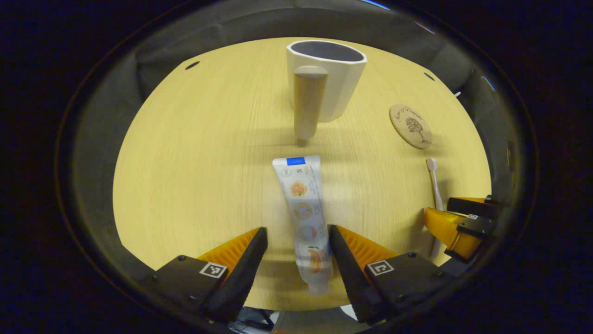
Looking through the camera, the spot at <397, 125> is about 19.8 centimeters away.
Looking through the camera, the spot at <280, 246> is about 15.3 centimeters away.
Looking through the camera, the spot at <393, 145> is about 19.1 centimeters away.
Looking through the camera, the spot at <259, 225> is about 16.2 centimeters away.
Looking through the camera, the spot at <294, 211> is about 15.9 centimeters away.
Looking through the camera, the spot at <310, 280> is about 12.2 centimeters away.
